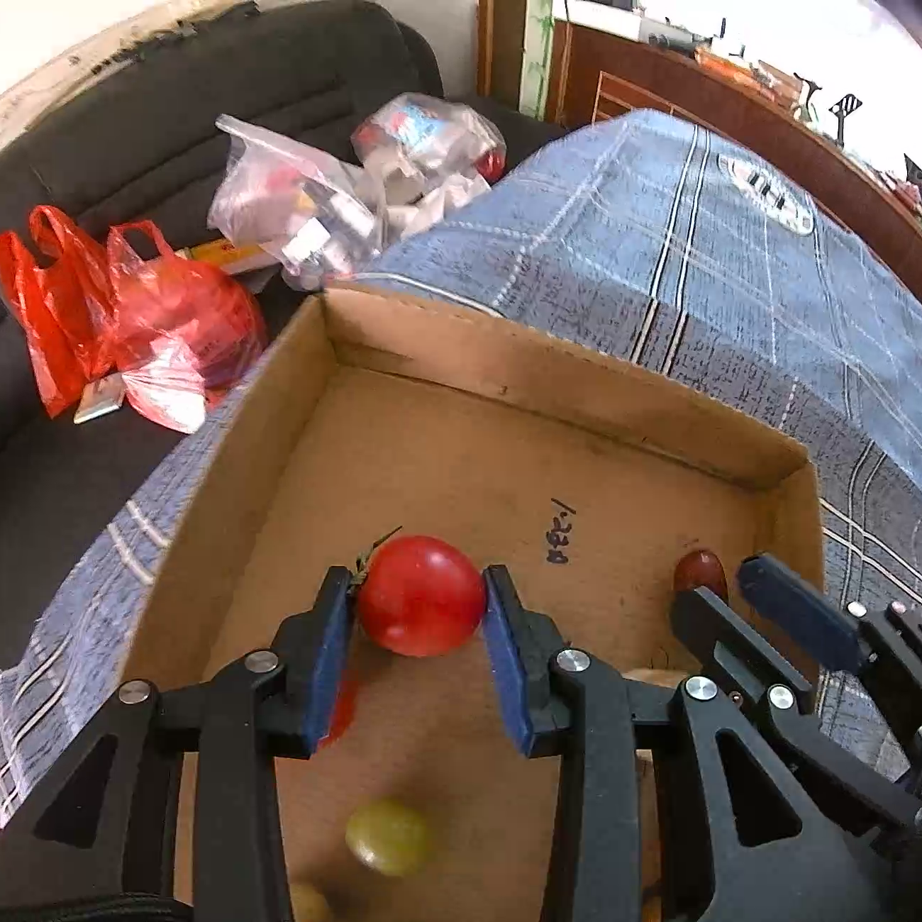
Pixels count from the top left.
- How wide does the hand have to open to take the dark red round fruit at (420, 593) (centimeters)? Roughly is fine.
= 3
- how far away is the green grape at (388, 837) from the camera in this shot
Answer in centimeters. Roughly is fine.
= 9
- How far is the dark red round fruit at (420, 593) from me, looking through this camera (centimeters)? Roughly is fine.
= 10
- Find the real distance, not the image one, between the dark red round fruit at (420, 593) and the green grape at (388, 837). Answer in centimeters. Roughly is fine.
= 7
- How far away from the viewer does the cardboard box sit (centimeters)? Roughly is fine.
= 16
